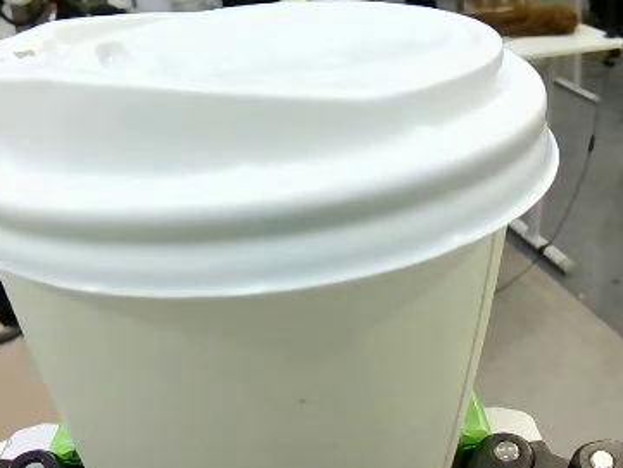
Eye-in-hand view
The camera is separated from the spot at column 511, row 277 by 2.24 meters.
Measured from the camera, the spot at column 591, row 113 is 3.66 meters away.
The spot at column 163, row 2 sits 5.39 meters from the camera.
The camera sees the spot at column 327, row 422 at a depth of 0.07 meters.
